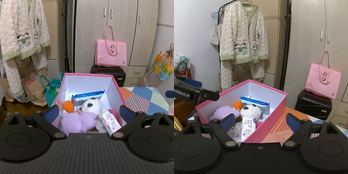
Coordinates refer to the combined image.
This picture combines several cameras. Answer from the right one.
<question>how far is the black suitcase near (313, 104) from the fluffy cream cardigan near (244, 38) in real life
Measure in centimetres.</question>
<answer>About 87.5 centimetres, straight-line.</answer>
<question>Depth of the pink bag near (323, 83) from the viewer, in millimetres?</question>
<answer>The pink bag near (323, 83) sits about 787 millimetres away.</answer>
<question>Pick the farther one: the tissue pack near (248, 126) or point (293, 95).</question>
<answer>I think point (293, 95).</answer>
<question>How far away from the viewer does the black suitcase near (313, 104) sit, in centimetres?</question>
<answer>Around 80.3 centimetres.</answer>
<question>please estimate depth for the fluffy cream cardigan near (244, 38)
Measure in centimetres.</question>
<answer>Around 85.2 centimetres.</answer>
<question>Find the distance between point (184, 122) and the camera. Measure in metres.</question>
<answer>Maybe 0.808 metres.</answer>
